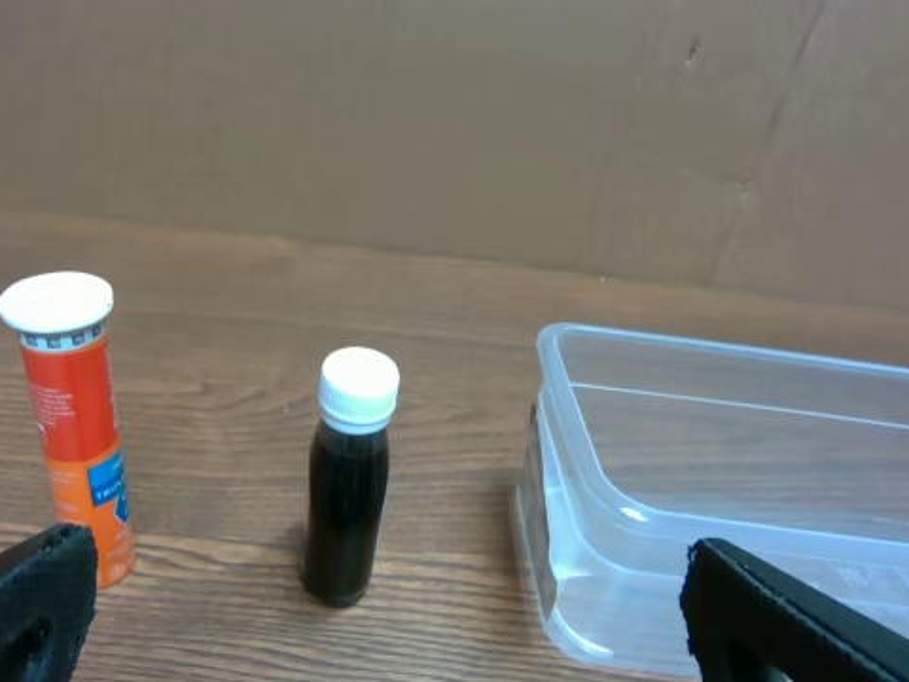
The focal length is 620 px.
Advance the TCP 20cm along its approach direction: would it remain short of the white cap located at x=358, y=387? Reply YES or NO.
NO
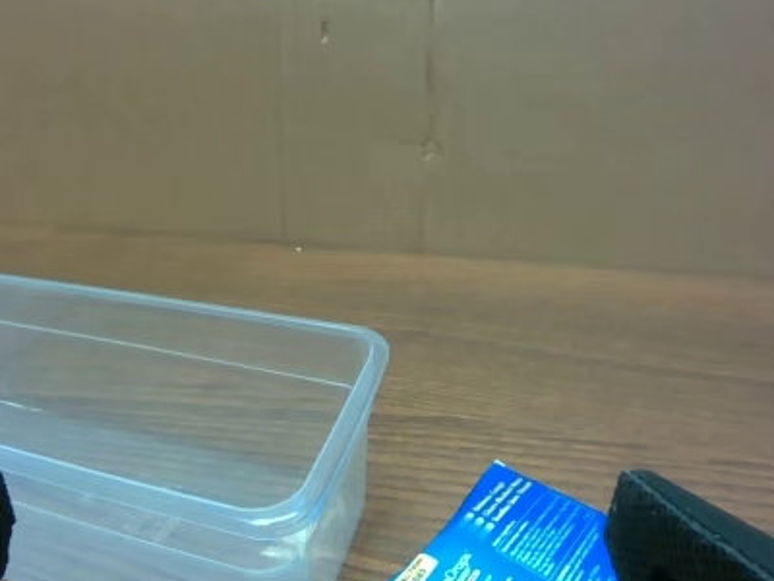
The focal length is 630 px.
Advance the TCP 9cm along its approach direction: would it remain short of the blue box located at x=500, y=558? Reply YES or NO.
YES
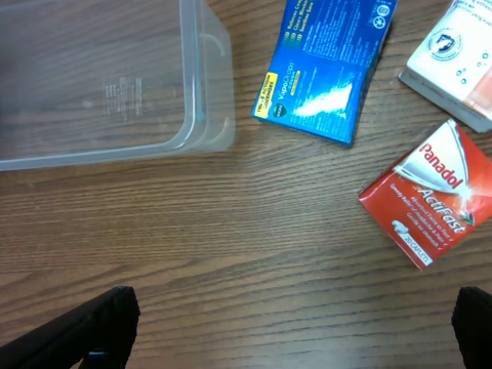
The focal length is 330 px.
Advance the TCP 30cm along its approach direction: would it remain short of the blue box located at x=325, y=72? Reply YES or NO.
NO
